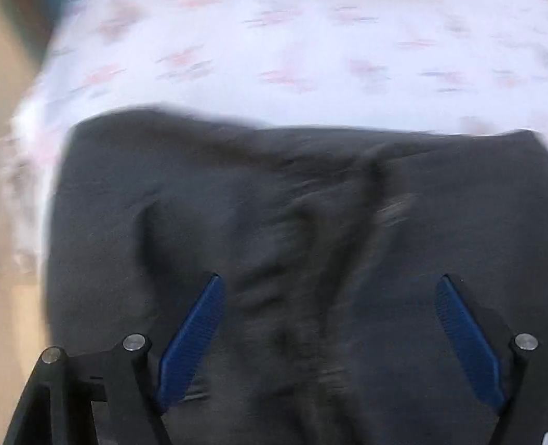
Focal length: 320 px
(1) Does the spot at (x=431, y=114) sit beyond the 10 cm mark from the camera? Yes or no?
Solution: yes
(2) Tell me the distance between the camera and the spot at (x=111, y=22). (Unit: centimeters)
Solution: 29.0 cm
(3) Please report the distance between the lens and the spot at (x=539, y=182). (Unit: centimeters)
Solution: 20.2 cm
